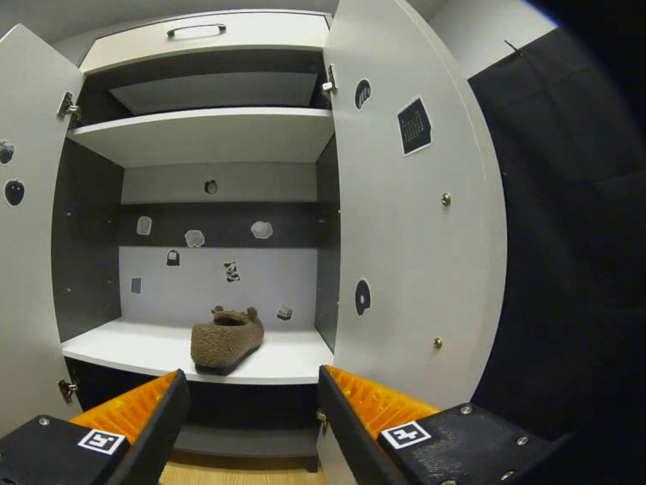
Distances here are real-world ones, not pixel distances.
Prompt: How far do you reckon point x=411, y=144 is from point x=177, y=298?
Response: approximately 647 mm

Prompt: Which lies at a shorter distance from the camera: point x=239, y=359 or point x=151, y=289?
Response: point x=239, y=359

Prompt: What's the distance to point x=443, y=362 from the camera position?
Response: approximately 156 mm

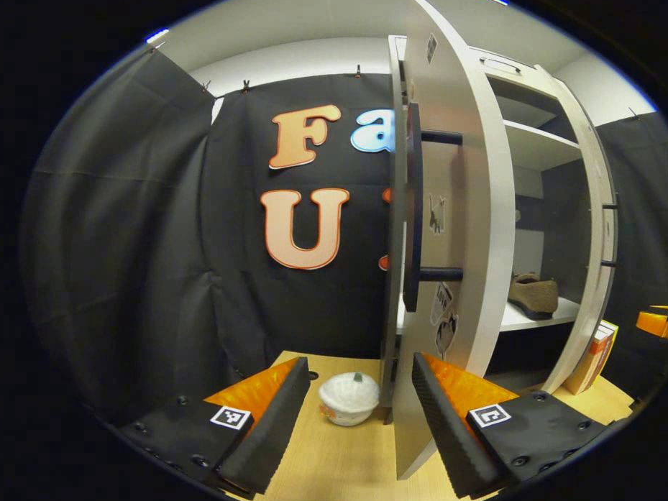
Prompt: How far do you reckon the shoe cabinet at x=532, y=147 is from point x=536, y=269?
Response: approximately 445 mm

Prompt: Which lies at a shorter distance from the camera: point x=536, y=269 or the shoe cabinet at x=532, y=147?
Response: the shoe cabinet at x=532, y=147

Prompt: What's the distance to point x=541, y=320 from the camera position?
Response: approximately 295 mm

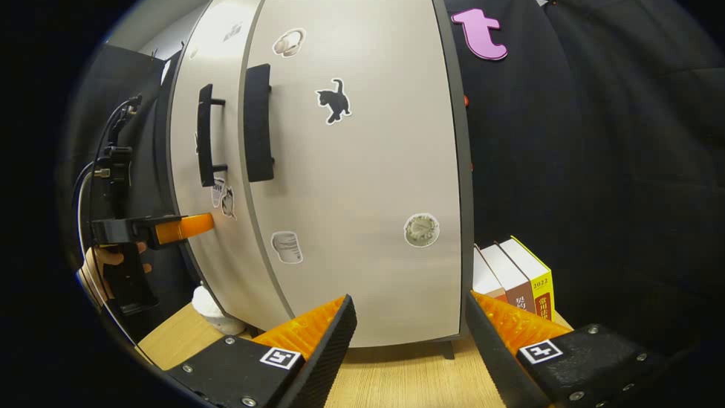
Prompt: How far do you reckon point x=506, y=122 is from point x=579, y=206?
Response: approximately 449 mm

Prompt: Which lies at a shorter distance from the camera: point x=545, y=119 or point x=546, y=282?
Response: point x=546, y=282

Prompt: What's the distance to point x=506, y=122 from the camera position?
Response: approximately 623 mm

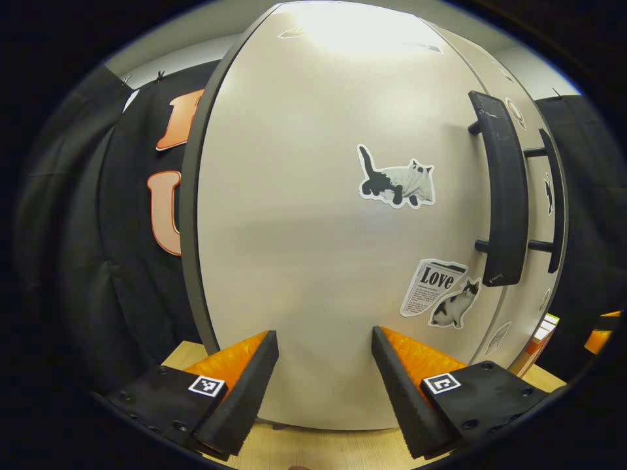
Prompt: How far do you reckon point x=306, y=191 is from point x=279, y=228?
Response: approximately 36 mm

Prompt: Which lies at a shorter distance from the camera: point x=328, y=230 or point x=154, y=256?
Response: point x=328, y=230

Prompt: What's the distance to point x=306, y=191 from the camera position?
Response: approximately 145 mm

